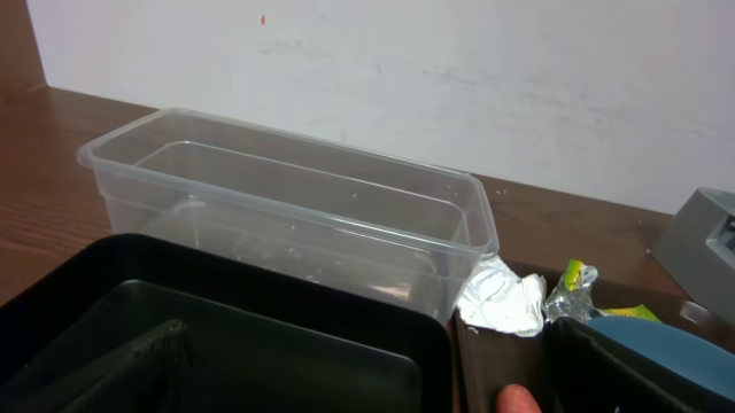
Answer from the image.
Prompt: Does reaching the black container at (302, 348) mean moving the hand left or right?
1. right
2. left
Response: 2

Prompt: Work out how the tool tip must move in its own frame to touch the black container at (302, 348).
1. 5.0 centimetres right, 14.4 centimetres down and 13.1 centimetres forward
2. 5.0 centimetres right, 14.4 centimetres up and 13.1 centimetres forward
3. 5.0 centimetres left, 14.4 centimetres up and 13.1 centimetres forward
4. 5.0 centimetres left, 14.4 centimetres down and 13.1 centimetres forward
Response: 4

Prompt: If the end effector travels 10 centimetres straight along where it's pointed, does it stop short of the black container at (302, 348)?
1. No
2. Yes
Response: 2

